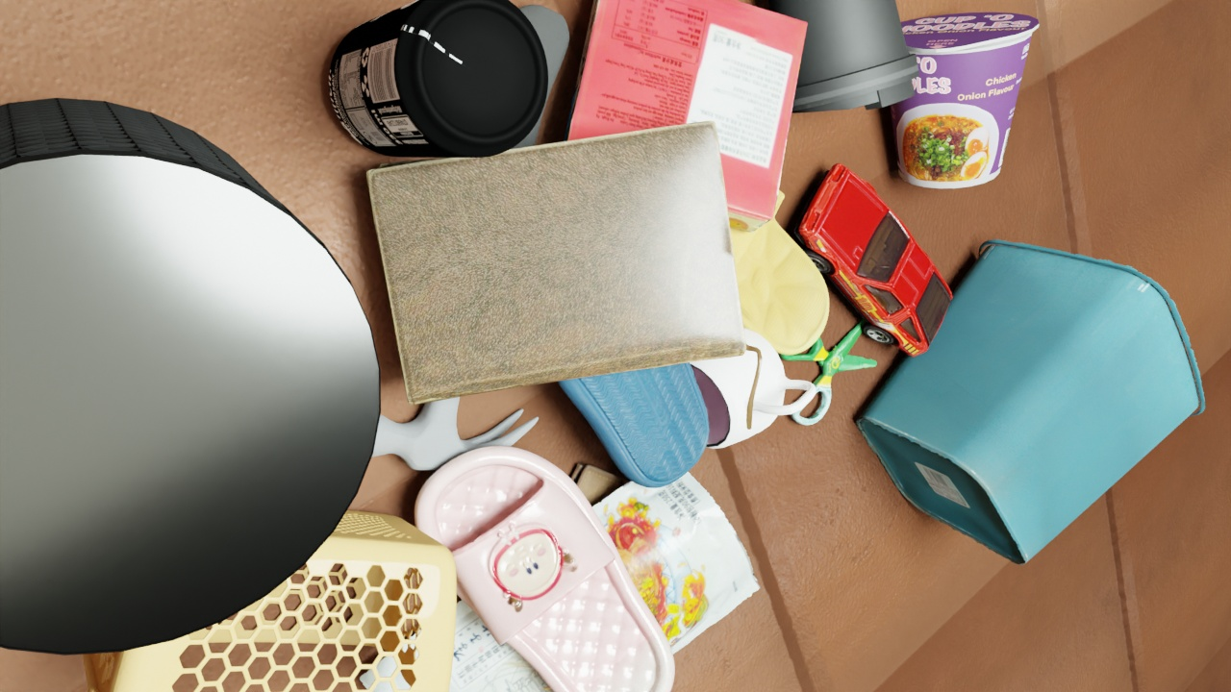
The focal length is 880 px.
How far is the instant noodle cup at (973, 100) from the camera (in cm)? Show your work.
Edges: (964, 13), (964, 187)
True size ~ 14.5 cm
Size in the image = 187 - 13 = 174 px
Distance = focal length * true size / size in the image = 880 * 14.5 / 174 = 73.3 cm
